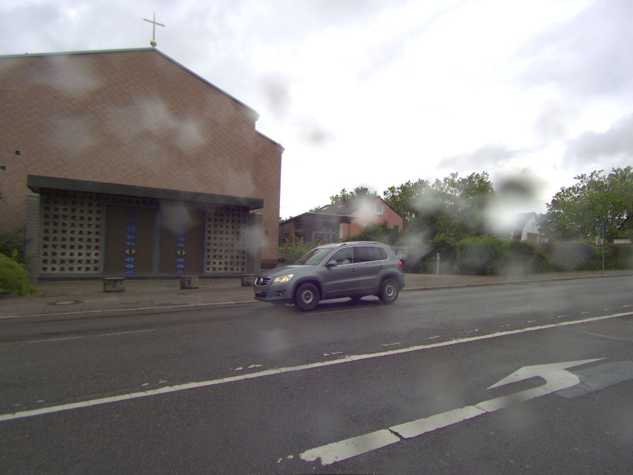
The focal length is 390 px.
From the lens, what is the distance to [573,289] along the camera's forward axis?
1246cm

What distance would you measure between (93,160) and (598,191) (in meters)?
52.7

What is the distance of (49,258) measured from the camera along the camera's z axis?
16.9 m

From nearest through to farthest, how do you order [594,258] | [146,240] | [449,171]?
[146,240] < [594,258] < [449,171]

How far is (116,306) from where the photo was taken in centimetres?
1007

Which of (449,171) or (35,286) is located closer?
(35,286)

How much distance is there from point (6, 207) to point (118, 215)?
220 inches

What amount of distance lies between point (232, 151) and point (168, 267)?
339 inches

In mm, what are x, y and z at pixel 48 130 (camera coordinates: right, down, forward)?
(-13192, -5063, 19989)

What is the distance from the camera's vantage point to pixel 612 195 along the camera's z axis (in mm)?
45407

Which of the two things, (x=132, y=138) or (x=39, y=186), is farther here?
(x=132, y=138)

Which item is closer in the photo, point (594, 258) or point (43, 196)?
point (43, 196)

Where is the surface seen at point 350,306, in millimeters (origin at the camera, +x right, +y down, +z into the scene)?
(865, 1700, 9855)

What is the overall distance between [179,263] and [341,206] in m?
37.1

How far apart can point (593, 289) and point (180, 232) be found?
17461mm

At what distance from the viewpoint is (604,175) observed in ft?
155

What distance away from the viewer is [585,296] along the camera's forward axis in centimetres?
1056

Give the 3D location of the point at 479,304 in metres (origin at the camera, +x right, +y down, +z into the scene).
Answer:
(3.94, 1.56, 9.18)

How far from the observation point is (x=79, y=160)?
67.6 feet

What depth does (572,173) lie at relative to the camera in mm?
51377

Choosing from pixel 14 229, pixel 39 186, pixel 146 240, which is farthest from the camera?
pixel 146 240

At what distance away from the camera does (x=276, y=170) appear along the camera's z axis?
1135 inches

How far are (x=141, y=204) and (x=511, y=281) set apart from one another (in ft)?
56.5
